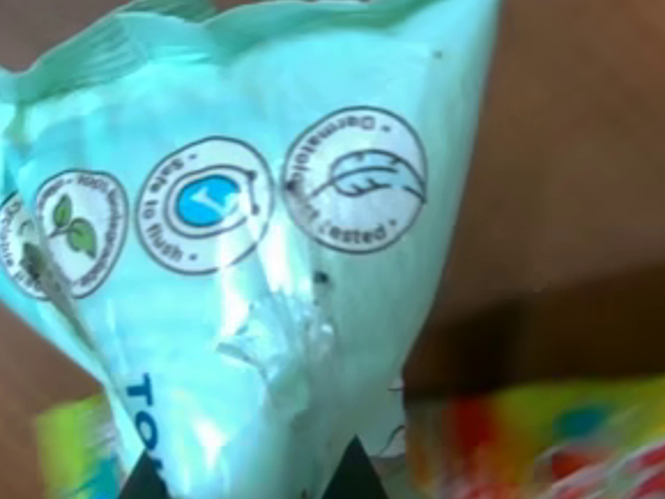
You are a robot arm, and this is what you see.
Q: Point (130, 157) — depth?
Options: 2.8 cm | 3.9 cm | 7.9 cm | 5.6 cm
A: 7.9 cm
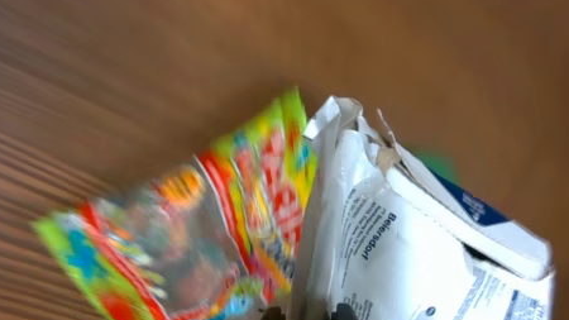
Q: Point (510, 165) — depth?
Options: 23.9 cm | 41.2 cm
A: 41.2 cm
